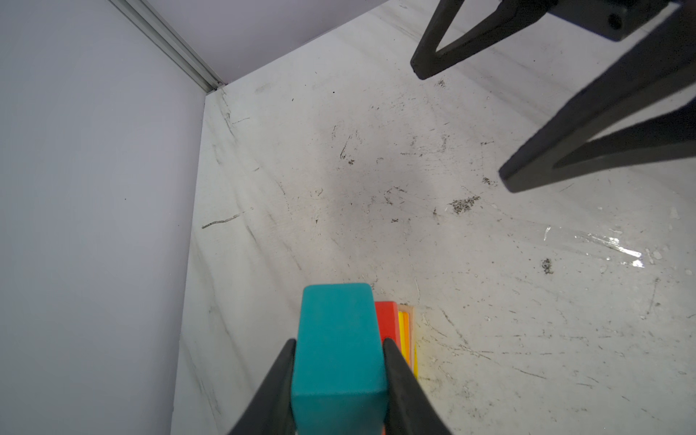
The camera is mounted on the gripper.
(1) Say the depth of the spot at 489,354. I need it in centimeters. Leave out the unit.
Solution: 20.7
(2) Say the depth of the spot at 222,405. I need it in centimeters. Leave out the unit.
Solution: 27.6
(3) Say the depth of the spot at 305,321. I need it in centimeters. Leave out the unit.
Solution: 9.1
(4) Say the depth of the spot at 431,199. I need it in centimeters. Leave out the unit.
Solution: 26.7
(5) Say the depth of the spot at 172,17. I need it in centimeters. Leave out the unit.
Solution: 43.2
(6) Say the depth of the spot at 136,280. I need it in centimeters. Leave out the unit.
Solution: 31.5
